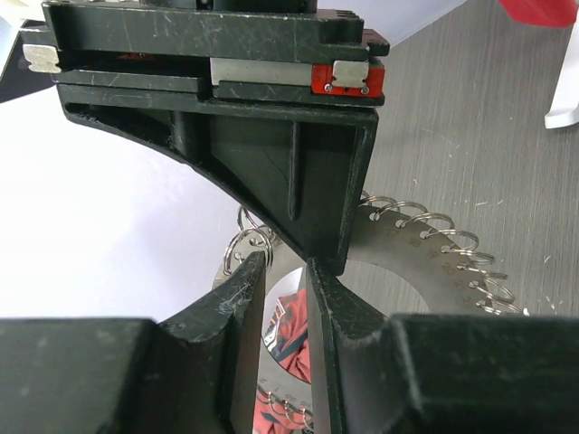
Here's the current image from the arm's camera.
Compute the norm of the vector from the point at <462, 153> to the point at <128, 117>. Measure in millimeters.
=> The distance is about 525 millimetres.
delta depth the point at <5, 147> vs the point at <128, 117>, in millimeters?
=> The gap is 504 millimetres.
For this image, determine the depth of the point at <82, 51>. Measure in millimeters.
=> Roughly 96 millimetres.
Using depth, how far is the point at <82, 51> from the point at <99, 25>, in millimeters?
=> Best guess: 13 millimetres.
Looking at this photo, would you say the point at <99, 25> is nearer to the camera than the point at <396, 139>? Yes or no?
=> yes
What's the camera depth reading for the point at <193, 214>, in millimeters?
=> Estimated at 761 millimetres.
